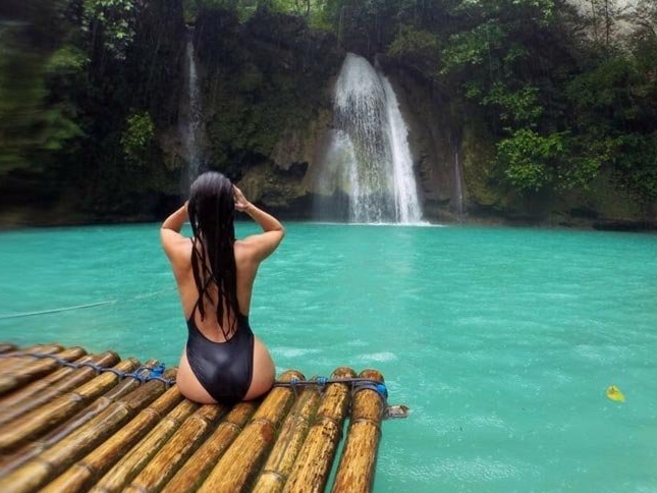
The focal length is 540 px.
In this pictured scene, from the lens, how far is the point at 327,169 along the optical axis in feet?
59.0

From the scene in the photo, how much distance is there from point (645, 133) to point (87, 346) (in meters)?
16.4

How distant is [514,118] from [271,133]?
7.78 m

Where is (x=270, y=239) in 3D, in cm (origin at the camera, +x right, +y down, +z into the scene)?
(-31, -3, 281)

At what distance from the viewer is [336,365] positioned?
463cm

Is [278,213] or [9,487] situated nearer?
[9,487]

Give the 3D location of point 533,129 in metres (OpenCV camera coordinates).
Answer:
(6.27, -3.58, 16.84)

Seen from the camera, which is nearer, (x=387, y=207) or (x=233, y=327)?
(x=233, y=327)

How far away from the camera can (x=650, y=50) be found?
1530cm

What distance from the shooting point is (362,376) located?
3051 mm

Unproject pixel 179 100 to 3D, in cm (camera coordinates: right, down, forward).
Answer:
(-497, -488, 1777)

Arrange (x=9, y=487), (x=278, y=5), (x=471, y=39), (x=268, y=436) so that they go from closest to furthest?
(x=9, y=487) < (x=268, y=436) < (x=471, y=39) < (x=278, y=5)

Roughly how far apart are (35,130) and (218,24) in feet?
62.5

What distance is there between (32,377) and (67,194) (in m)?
0.25

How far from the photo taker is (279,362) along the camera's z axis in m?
4.70

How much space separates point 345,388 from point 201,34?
17.6m

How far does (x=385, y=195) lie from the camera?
1768 cm

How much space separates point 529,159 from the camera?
16.0m

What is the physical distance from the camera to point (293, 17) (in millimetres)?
17934

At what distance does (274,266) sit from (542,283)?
13.9 feet

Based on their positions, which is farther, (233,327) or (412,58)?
(412,58)

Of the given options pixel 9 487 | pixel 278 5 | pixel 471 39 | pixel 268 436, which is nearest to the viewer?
pixel 9 487

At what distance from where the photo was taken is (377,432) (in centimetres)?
251
